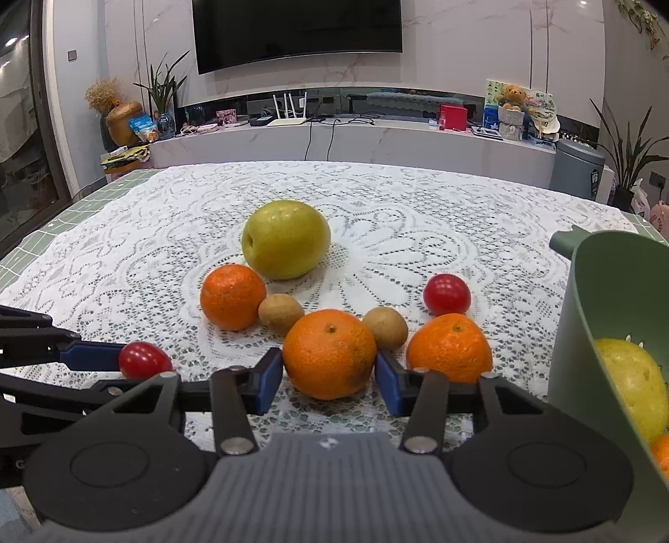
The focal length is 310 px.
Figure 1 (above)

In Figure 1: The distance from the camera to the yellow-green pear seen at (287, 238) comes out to 0.206 m.
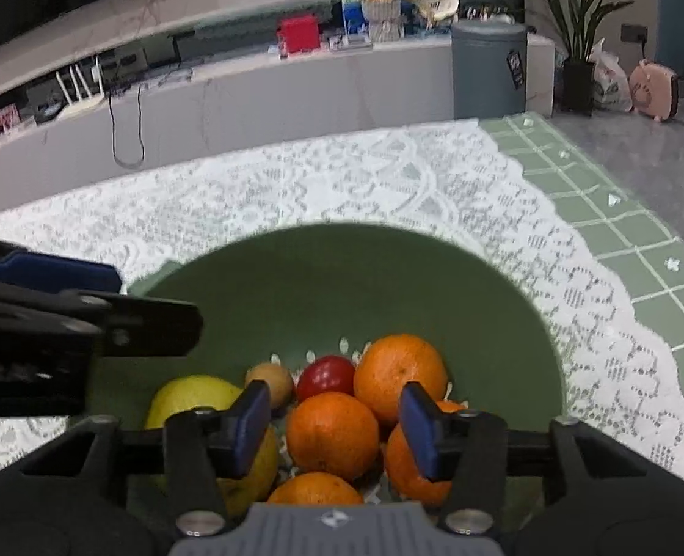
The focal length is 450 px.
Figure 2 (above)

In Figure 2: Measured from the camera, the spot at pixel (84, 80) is 1.484 m away.
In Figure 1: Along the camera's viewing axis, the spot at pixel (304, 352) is 0.142 m out.
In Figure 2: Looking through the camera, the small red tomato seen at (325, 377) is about 0.230 m away.
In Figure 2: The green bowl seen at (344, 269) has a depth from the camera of 0.245 m.
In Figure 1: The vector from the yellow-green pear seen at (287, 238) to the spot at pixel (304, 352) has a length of 0.090 m.
